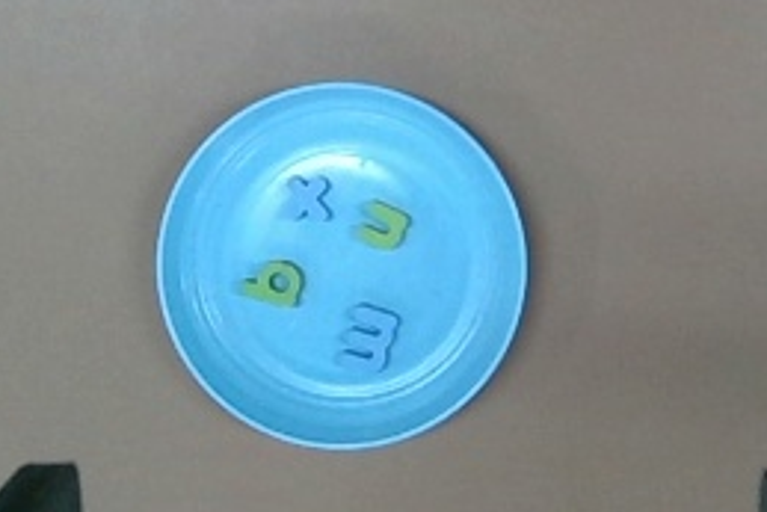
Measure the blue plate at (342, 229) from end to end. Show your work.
Real size ≈ 19.9 cm
Opposite edges: (158, 266), (525, 266)
Size in pixels = 525 − 158 = 367 px
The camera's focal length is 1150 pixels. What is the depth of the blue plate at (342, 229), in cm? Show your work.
Depth = focal length × real size / size in pixels = 1150 × 19.9 / 367 = 62.4 cm
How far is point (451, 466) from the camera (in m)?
0.647
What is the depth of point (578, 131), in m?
0.645
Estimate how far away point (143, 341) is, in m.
0.644
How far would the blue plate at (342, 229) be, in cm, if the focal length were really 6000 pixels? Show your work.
Depth = focal length × real size / size in pixels = 6000 × 19.9 / 367 = 325.3 cm
